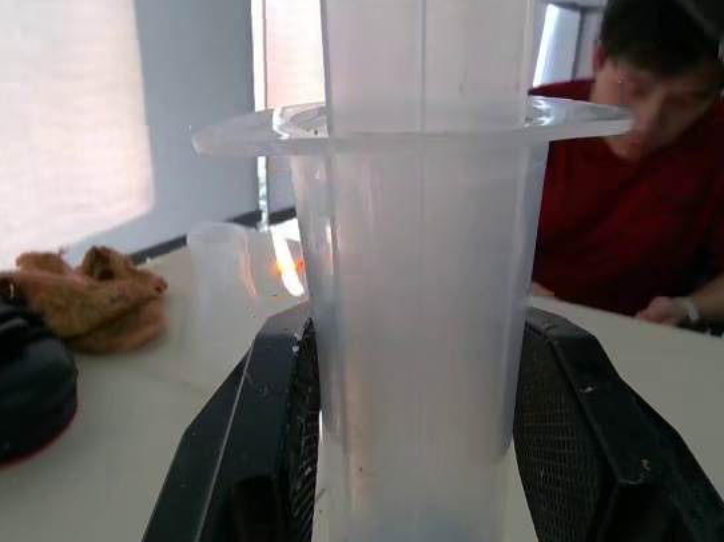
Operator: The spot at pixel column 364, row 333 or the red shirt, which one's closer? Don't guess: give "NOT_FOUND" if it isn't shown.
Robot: spot at pixel column 364, row 333
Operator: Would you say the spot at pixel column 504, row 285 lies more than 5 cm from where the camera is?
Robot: Yes
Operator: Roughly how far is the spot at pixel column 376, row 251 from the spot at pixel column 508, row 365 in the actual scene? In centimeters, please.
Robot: 3.0
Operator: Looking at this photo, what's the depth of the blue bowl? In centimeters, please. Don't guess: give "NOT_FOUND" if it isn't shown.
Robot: NOT_FOUND
